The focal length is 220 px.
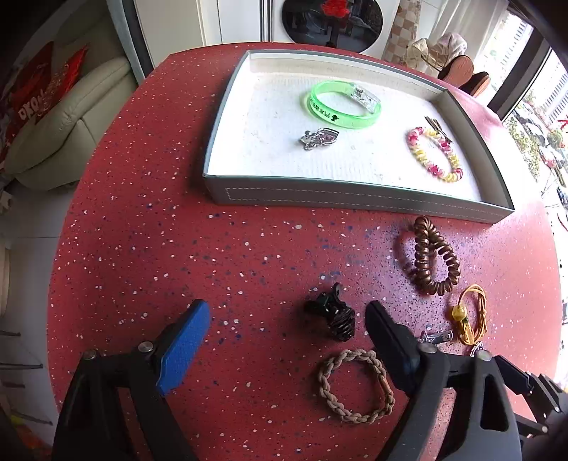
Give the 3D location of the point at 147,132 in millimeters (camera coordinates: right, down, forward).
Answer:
(-151, -120, 182)

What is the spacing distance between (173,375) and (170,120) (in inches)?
9.25

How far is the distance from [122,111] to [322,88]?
0.265 metres

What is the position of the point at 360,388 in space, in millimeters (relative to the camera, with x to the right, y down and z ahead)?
(48, 95, 113)

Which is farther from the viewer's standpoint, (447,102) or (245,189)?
(447,102)

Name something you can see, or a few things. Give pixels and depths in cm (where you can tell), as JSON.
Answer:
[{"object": "green bangle", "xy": [344, 105]}, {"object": "pink-yellow bracelet", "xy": [435, 154]}, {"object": "braided beige bracelet", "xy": [355, 387]}, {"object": "cream sofa", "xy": [64, 124]}, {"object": "silver brooch", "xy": [320, 137], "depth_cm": 16.4}, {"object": "grey tray", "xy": [355, 202], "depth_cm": 14.3}]

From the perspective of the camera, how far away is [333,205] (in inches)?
5.83

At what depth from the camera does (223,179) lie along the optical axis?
119mm

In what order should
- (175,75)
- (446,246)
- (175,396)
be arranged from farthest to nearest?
(175,75)
(446,246)
(175,396)

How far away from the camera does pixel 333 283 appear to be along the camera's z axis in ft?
0.447

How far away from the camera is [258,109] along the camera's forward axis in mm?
185

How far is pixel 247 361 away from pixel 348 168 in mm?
157

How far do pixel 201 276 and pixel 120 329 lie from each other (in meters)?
0.081

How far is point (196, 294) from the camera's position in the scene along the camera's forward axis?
0.429 feet

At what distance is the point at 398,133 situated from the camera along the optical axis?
0.183m

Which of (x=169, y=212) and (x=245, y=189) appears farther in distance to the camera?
(x=169, y=212)

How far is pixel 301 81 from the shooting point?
209 mm

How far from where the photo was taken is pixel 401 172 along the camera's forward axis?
0.165 meters
